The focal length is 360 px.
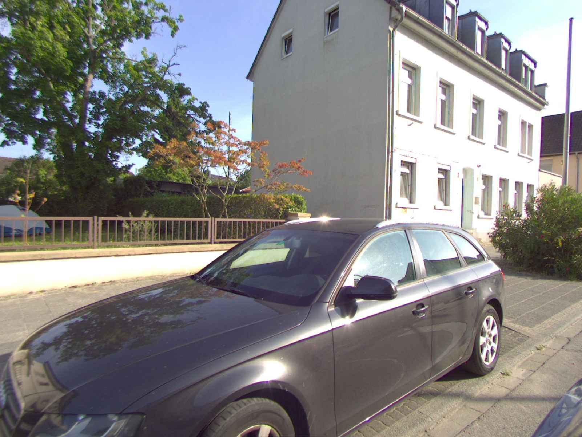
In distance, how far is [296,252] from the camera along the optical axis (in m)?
3.84

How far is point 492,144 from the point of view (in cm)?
1699

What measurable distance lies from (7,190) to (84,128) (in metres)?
7.13

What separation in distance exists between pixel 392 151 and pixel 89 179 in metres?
14.4

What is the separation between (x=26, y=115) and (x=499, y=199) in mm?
21968

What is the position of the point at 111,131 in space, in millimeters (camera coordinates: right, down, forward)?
(-8231, -3829, 16390)

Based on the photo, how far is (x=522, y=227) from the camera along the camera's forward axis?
34.3ft

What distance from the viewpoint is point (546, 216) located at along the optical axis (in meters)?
9.82

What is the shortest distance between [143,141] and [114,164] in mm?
1810

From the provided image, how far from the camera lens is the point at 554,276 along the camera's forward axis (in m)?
8.69

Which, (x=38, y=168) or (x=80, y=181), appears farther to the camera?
(x=38, y=168)

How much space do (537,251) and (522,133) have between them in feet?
43.5

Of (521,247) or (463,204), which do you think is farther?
(463,204)

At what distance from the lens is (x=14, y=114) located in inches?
630

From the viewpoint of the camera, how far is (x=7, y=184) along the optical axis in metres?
19.9

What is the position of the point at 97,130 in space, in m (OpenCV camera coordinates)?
(-10.03, -4.36, 18.49)

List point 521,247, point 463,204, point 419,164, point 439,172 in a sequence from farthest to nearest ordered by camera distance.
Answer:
point 463,204, point 439,172, point 419,164, point 521,247

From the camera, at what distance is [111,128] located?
16.6m

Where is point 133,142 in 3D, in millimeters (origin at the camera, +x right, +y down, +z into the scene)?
(-9228, -4263, 20945)

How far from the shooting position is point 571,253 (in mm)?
9461

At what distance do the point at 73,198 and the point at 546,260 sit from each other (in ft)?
63.2

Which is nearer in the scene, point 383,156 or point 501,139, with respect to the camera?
point 383,156

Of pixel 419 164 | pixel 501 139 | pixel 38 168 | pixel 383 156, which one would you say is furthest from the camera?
pixel 38 168
